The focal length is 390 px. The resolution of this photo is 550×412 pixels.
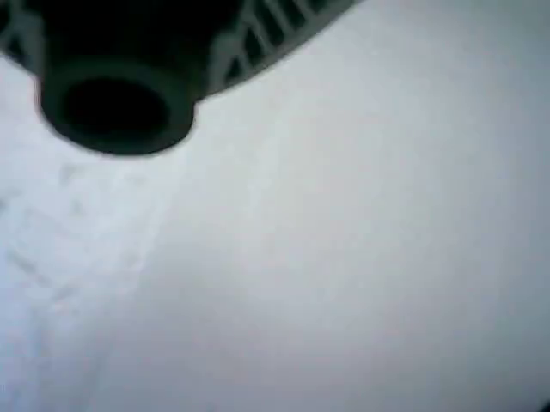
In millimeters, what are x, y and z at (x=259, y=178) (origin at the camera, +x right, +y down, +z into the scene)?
(-12, -13, 189)

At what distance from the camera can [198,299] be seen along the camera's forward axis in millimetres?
213

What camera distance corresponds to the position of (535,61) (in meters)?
0.169

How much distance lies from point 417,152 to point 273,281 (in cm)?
9.9

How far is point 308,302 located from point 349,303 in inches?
0.87

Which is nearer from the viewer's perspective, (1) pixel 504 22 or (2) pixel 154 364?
(1) pixel 504 22

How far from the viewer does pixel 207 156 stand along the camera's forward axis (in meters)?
0.185

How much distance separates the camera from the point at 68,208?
0.641 feet

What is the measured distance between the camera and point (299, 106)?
0.582ft

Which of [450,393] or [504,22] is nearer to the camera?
[504,22]

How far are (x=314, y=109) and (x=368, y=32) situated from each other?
0.127 ft

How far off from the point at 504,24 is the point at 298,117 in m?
0.095

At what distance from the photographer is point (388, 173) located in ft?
0.616

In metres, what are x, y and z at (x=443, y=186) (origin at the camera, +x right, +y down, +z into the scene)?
(0.078, -0.010, 0.190)

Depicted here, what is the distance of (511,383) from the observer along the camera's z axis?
23.4cm

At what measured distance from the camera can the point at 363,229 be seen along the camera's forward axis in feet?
0.648
